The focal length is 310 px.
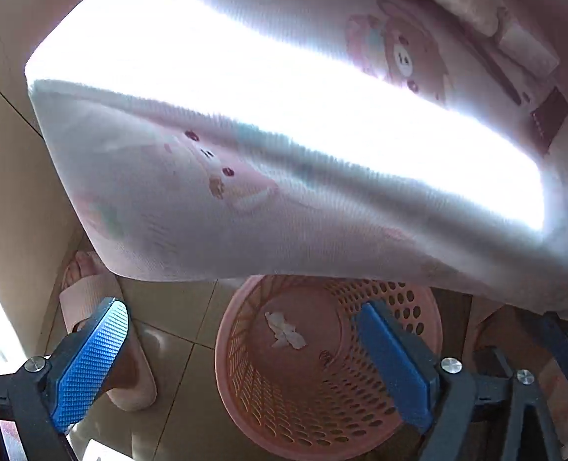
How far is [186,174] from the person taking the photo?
0.418 ft

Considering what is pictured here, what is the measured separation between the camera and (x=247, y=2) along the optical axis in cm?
10.1

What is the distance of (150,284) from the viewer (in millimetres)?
464

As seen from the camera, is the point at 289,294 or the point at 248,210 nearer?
the point at 248,210

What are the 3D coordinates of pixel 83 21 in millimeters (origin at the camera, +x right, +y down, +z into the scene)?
(-83, -90, 86)

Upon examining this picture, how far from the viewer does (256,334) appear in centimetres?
46.8

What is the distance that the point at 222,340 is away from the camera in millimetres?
263

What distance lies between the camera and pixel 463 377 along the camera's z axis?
0.220 ft

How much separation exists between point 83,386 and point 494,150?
17.1 centimetres

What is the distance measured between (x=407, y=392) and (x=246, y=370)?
1.157ft

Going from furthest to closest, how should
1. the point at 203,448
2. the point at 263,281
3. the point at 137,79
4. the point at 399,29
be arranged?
1. the point at 203,448
2. the point at 263,281
3. the point at 399,29
4. the point at 137,79

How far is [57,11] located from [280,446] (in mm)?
508

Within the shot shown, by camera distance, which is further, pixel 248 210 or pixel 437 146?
pixel 248 210

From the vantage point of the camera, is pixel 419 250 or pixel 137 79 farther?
pixel 419 250

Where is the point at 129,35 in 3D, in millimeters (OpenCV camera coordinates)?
(-57, -76, 88)

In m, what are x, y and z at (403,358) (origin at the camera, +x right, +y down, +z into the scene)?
(0.036, 0.037, 0.079)

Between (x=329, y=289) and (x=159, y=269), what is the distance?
35.0 cm

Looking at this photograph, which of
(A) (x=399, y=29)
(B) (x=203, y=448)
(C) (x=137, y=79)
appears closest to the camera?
(C) (x=137, y=79)

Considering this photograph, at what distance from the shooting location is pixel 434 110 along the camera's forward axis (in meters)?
0.102

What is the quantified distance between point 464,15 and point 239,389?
1.214 feet

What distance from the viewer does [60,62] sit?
81 mm

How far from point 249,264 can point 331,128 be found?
112 mm

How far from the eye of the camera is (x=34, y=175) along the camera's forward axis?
0.887ft
